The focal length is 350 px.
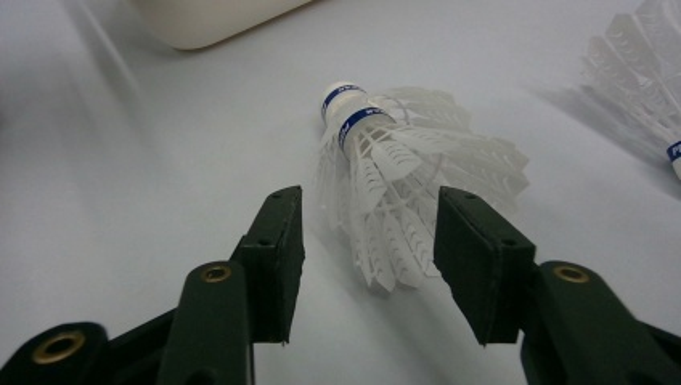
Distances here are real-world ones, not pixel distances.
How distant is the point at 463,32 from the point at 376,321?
7.91 inches

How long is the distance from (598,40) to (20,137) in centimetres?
31.3

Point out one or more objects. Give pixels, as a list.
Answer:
- shuttlecock (402, 172)

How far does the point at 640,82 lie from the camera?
0.490 feet

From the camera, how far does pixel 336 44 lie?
23.9 centimetres

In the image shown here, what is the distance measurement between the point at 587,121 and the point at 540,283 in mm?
151

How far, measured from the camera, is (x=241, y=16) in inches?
9.51

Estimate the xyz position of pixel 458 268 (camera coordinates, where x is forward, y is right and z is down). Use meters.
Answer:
(0.085, 0.029, 0.019)

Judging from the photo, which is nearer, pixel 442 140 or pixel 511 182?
pixel 442 140

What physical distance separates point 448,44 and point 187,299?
22.5cm

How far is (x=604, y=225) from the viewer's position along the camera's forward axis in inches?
5.55

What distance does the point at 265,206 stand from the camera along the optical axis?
0.296ft

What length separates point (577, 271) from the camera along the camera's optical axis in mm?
67

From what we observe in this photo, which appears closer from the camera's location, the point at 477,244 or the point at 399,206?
the point at 477,244

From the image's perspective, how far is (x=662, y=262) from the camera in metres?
0.130

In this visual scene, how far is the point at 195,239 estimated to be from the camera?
15.3cm

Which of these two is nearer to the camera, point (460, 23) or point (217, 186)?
point (217, 186)

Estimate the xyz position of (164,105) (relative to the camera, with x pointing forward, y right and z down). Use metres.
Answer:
(0.214, -0.108, -0.053)
